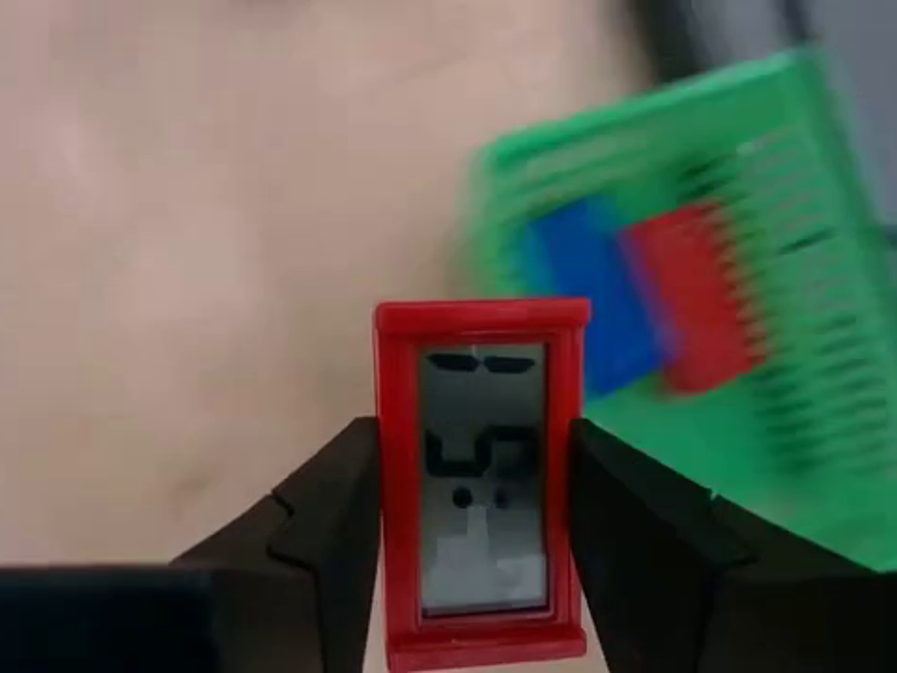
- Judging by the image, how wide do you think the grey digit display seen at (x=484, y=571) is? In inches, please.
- roughly 0.8 in
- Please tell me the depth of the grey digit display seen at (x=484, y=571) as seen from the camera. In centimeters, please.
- roughly 10.0 cm
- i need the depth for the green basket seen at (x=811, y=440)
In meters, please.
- roughly 0.205 m
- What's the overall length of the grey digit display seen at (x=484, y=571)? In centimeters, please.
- roughly 4.4 cm
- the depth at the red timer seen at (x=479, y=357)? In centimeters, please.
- roughly 10.0 cm
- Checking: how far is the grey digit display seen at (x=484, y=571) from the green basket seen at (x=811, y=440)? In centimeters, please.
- roughly 16.3 cm
